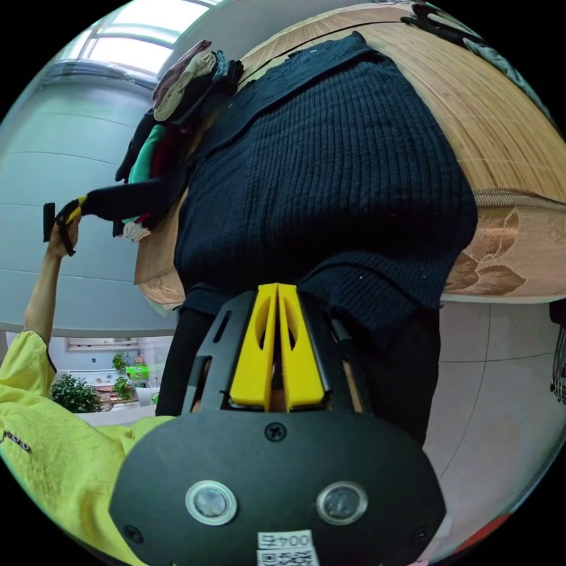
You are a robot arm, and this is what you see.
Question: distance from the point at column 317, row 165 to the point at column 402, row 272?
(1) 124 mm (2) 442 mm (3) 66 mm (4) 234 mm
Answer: (1) 124 mm

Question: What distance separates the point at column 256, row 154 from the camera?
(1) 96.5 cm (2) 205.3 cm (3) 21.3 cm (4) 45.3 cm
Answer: (3) 21.3 cm

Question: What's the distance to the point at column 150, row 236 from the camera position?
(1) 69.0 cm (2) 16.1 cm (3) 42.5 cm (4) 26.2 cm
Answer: (1) 69.0 cm

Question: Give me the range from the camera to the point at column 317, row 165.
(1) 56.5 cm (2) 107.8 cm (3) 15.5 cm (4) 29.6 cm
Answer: (3) 15.5 cm

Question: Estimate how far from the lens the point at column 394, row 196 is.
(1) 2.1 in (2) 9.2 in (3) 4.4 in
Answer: (3) 4.4 in

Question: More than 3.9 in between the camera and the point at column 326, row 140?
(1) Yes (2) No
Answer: (1) Yes

